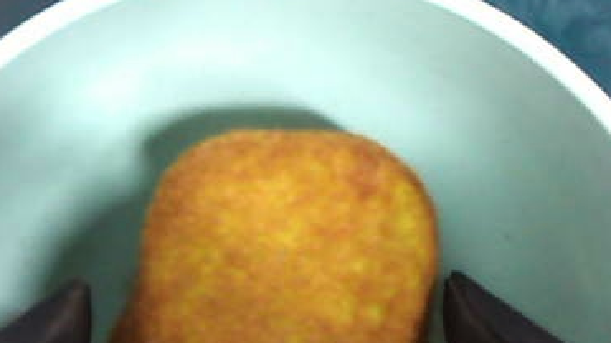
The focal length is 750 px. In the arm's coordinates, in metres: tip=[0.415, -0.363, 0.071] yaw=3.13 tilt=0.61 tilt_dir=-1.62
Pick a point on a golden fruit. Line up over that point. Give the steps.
Golden fruit: at (266, 333)
Spot straight below the gripper: (275, 297)
Offset right in the picture ≈ -0.001 m
Offset up in the picture ≈ -0.006 m
Picture right, in the arm's axes = (cos(yaw), sin(yaw)) = (cos(3.13), sin(3.13)) = (-1.000, 0.012)
Picture up, in the arm's axes = (-sin(yaw), cos(yaw)) = (-0.012, -1.000)
Move = offset right × picture right + offset up × picture up = -0.001 × (-1.000, 0.012) + (-0.006) × (-0.012, -1.000) = (0.001, 0.006) m
Goal = tip + move = (0.415, -0.363) + (0.001, 0.006) = (0.416, -0.357) m
Length of the move = √(0.001² + 0.006²) = 0.006 m
Lined up before the move (within 0.02 m)? 0.006 < 0.02, so yes
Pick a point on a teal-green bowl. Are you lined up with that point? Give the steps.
Teal-green bowl: at (555, 150)
Spot straight below the gripper: (275, 297)
Offset right in the picture ≈ 0.045 m
Offset up in the picture ≈ 0.023 m
Picture right, in the arm's axes = (cos(yaw), sin(yaw)) = (cos(3.13), sin(3.13)) = (-1.000, 0.012)
Picture up, in the arm's axes = (-sin(yaw), cos(yaw)) = (-0.012, -1.000)
Move = offset right × picture right + offset up × picture up = 0.045 × (-1.000, 0.012) + 0.023 × (-0.012, -1.000) = (-0.045, -0.022) m
Goal = tip + move = (0.415, -0.363) + (-0.045, -0.022) = (0.370, -0.385) m
Length of the move = √((-0.045)² + (-0.022)²) = 0.050 m
Lined up (within 0.02 m)? 0.050 ≥ 0.02, so no
